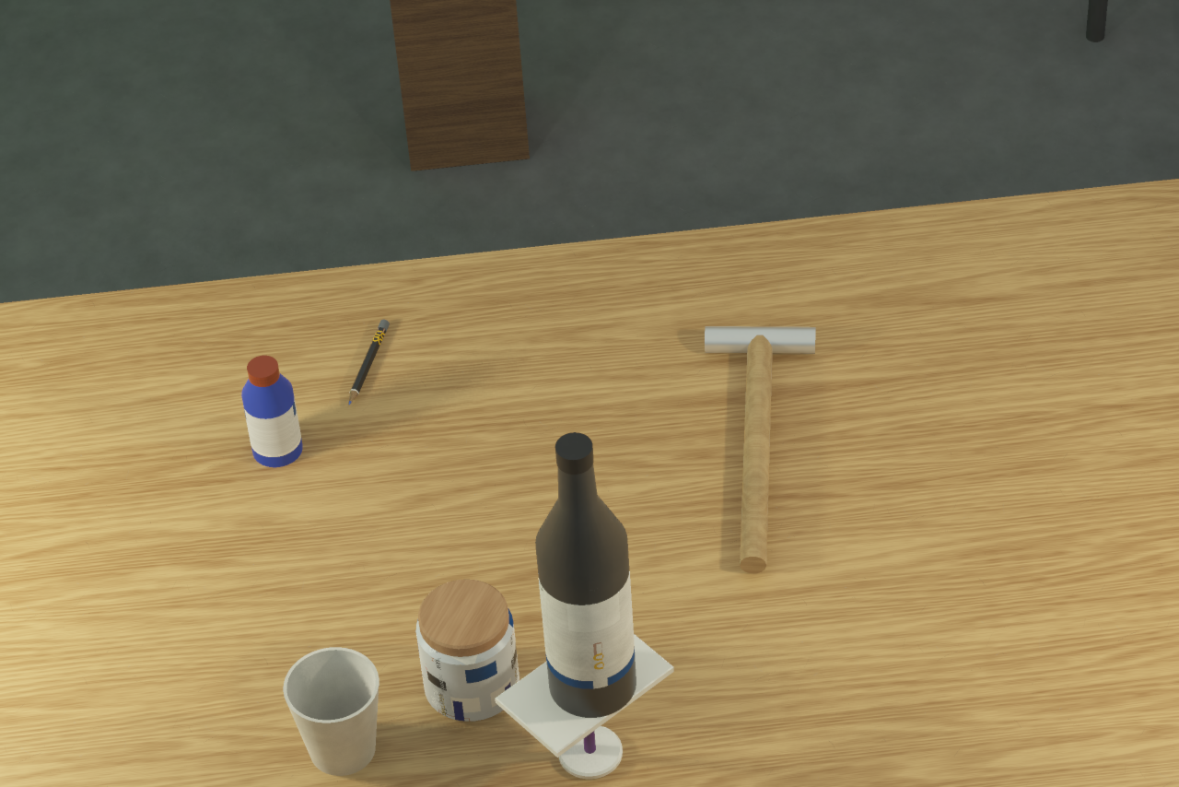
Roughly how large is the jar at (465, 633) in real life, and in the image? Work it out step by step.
Real span ≈ 12.8 cm
Edges: (459, 579), (475, 719)
Span in the image = sqrt((475 - 459)^2 + (719 - 579)^2) = 141 px
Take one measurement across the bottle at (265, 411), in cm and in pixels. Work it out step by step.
Real span ≈ 4.9 cm
Edges: (245, 415), (295, 406)
Span in the image = sqrt((295 - 245)^2 + (415 - 406)^2) = 51 px
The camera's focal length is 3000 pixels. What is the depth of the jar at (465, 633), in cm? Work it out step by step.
Depth = focal length * real span / span in the image = 3000 * 12.8 / 141 = 272.3 cm
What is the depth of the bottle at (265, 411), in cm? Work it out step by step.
Depth = focal length * real span / span in the image = 3000 * 4.9 / 51 = 288.2 cm
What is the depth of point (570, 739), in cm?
255.7
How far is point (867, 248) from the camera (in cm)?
310.7
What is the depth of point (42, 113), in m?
4.528
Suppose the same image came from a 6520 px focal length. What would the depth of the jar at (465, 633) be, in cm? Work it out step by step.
Depth = focal length * real span / span in the image = 6520 * 12.8 / 141 = 591.9 cm
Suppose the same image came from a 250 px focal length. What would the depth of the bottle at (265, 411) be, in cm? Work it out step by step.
Depth = focal length * real span / span in the image = 250 * 4.9 / 51 = 24.0 cm
